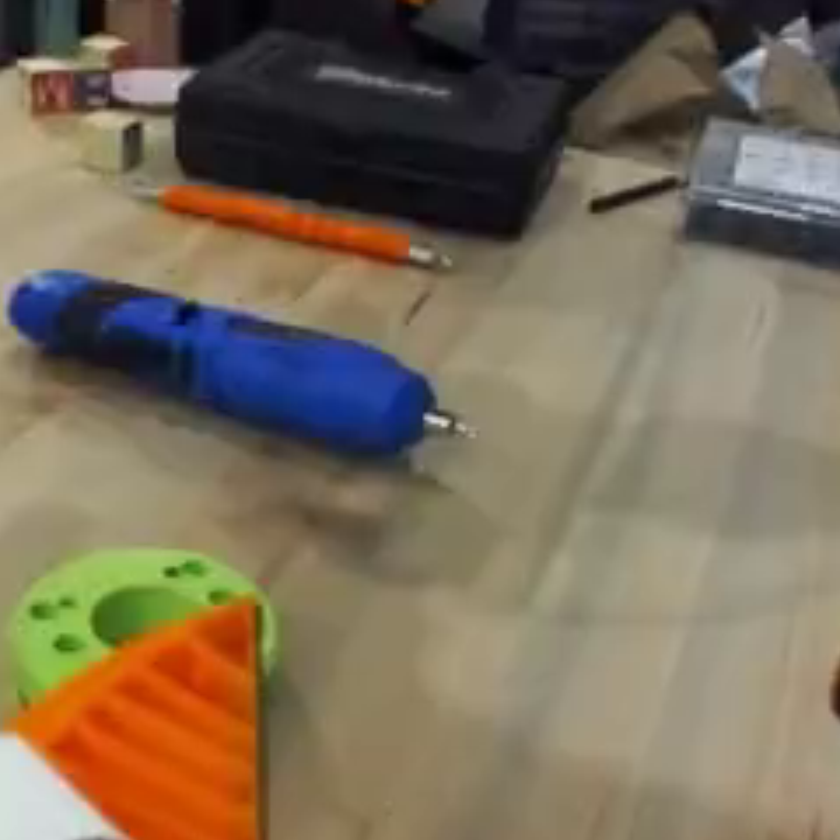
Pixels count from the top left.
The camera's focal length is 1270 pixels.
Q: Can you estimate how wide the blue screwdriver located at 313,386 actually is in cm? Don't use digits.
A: Four centimetres
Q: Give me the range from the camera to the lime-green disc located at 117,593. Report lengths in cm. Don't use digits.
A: Forty-three centimetres
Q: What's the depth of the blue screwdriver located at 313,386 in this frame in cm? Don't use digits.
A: Fifty-three centimetres
